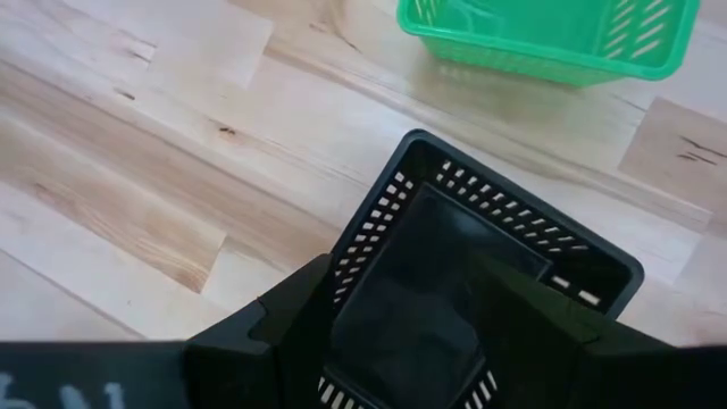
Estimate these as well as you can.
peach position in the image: Peach not found.
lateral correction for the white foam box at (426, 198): No white foam box in view.
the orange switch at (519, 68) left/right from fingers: Orange switch not visible.
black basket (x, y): (501, 244)
